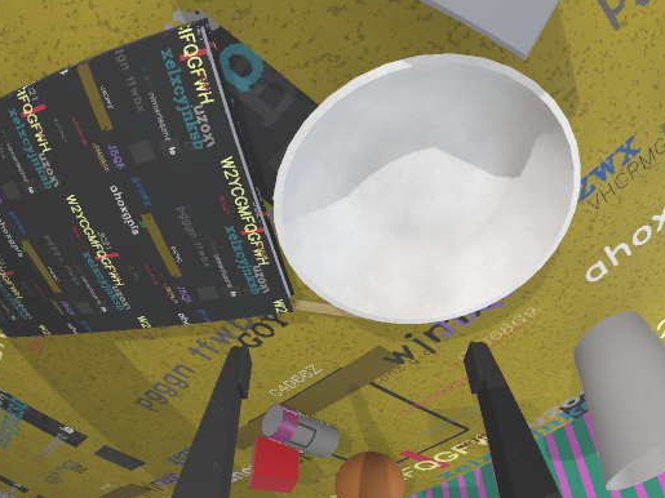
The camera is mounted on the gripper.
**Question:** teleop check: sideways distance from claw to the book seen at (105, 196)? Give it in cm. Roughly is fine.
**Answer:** My estimate is 10 cm to the left.

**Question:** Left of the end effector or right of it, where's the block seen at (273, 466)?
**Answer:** It's left for the block seen at (273, 466).

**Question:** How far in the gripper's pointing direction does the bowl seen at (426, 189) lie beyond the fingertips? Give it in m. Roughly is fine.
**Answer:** That'd be 0.07 m.

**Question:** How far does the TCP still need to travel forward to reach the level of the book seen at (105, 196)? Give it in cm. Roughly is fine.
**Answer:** Close to 6 cm.

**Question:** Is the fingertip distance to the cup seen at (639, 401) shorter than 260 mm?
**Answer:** yes

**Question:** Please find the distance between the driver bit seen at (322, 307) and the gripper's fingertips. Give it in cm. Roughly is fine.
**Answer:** approx 8 cm

